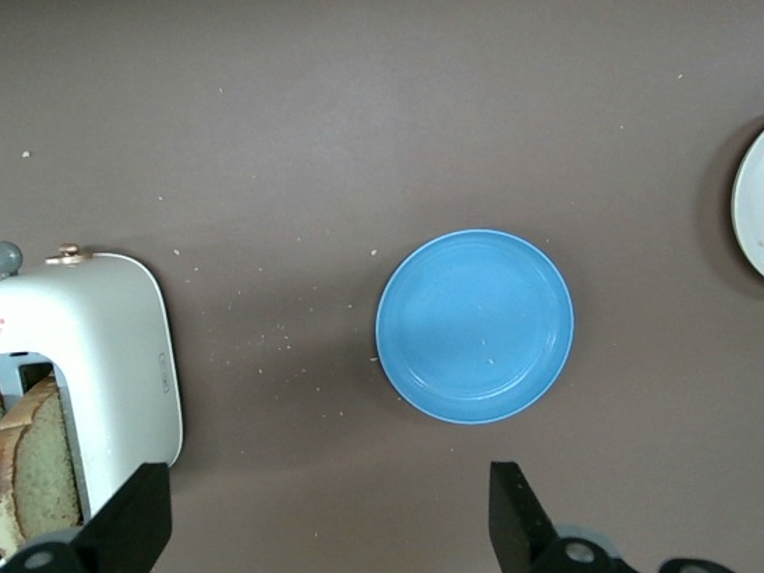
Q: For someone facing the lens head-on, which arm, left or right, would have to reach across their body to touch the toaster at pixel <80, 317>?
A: left
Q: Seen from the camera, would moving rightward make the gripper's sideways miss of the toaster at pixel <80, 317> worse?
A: yes
